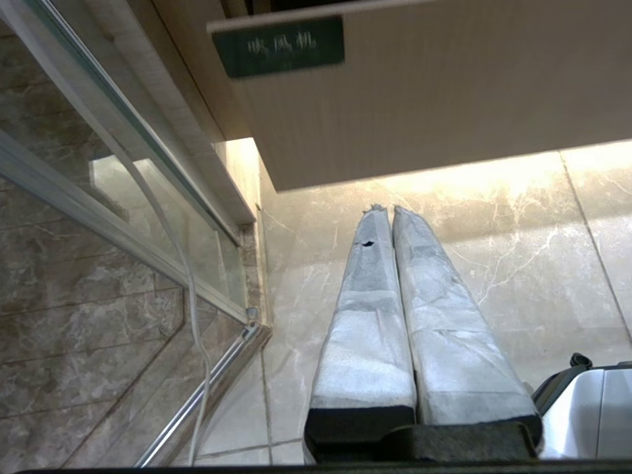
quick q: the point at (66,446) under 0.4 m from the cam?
Nope
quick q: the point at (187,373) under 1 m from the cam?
Yep
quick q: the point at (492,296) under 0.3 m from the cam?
Nope
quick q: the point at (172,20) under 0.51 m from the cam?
Yep
